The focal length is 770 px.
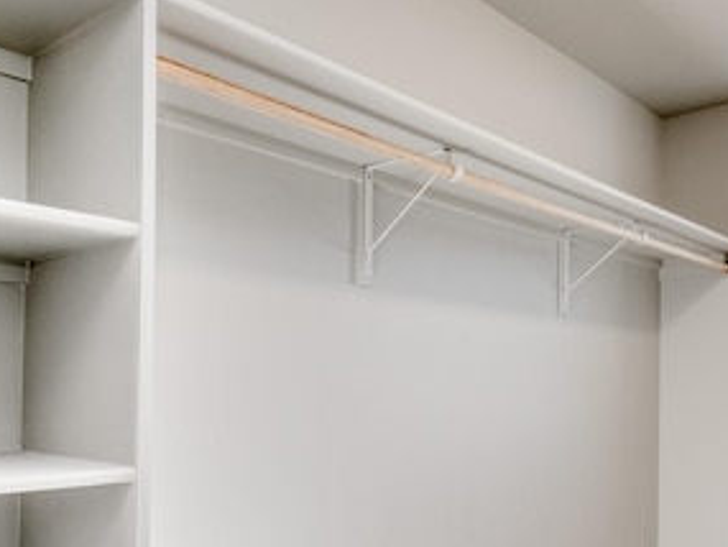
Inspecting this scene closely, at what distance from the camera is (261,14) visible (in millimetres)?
2013

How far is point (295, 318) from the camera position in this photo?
1.98 meters

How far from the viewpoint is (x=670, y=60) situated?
2.91 m

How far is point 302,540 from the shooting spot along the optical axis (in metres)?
1.93

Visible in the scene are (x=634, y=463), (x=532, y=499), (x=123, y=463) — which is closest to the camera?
(x=123, y=463)

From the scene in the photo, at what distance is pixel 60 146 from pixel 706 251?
8.28 feet

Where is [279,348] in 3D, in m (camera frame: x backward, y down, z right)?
(-1.94, 0.19, -0.19)

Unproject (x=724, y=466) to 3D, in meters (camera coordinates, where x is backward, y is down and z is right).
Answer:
(-3.04, 0.82, 1.54)

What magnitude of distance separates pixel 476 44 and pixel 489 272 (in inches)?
28.7

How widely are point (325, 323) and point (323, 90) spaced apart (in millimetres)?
600

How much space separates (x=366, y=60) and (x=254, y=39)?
0.83 m

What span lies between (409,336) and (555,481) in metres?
0.91

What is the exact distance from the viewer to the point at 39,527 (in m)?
1.42

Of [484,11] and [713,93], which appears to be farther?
[713,93]

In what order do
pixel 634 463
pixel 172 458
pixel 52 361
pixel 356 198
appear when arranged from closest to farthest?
1. pixel 52 361
2. pixel 172 458
3. pixel 356 198
4. pixel 634 463

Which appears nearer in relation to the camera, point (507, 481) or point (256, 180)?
point (256, 180)

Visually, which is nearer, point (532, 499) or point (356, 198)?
point (356, 198)

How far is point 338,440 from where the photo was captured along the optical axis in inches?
80.3

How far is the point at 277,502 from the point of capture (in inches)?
74.5

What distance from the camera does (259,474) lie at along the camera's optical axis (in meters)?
1.87

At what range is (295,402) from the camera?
196 centimetres

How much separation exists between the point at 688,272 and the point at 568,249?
84 cm

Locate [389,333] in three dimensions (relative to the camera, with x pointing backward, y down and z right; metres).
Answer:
(-2.19, 0.17, 0.08)
